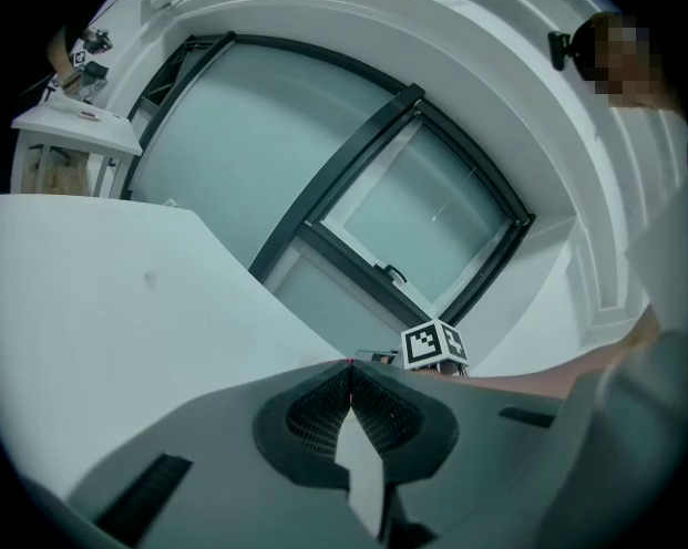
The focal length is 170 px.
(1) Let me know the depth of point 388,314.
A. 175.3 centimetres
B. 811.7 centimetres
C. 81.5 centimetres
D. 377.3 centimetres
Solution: C
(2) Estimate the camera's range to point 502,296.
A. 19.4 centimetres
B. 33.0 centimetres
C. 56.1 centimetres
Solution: C
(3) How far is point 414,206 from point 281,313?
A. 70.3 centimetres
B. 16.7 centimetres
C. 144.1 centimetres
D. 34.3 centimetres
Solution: A
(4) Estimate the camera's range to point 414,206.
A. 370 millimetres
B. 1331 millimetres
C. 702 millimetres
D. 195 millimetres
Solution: C
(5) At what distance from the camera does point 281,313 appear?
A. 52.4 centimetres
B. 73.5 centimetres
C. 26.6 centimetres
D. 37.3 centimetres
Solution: D
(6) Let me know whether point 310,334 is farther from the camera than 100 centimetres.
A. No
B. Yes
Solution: A
